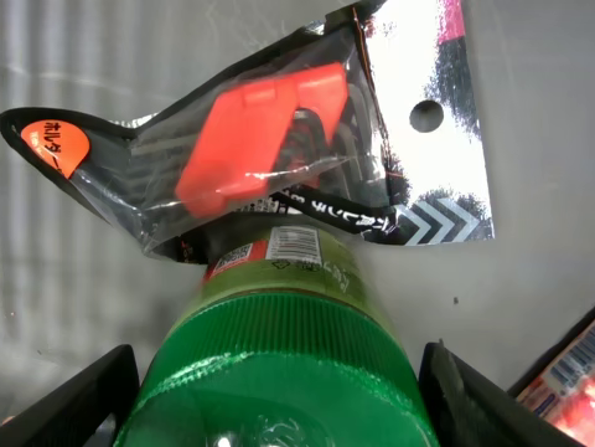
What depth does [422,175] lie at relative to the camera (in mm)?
144

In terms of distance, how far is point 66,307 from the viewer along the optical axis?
0.162 metres

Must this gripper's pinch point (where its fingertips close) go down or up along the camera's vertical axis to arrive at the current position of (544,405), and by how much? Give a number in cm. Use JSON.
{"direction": "down", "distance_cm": 3.3}

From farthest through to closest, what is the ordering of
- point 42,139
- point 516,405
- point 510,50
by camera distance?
1. point 510,50
2. point 42,139
3. point 516,405

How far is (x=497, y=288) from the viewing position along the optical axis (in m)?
0.157

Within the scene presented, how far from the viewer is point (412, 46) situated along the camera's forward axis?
132 mm

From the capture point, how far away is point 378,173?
14.1 cm

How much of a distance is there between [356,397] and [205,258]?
3.69 inches

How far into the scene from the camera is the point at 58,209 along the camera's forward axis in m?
0.151

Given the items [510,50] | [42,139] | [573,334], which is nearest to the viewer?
[42,139]

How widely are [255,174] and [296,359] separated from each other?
2.63 inches

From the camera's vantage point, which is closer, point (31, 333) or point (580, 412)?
point (580, 412)

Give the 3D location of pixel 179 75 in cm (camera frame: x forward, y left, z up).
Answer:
(13.7, 4.1, 5.1)

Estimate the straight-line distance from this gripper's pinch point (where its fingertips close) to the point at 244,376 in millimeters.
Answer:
30

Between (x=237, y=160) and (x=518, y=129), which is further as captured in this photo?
(x=518, y=129)

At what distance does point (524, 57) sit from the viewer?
0.136 m

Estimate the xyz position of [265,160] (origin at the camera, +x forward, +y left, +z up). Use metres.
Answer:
(0.121, 0.010, 0.019)

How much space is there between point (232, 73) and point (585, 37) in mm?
117

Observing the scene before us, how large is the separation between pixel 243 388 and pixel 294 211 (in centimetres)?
8.2

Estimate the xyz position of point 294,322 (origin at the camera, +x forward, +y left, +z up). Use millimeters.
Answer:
(75, 1, -18)

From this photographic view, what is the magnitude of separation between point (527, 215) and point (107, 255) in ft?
0.526

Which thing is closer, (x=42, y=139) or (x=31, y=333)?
(x=42, y=139)

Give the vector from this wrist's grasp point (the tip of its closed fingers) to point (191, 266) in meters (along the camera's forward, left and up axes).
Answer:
(0.061, 0.037, 0.017)

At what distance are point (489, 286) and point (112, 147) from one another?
0.472ft

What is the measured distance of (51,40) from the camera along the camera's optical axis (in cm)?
13.3

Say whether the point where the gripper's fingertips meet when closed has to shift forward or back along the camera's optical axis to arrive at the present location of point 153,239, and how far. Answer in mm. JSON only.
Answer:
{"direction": "forward", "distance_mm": 28}

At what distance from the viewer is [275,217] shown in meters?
0.144
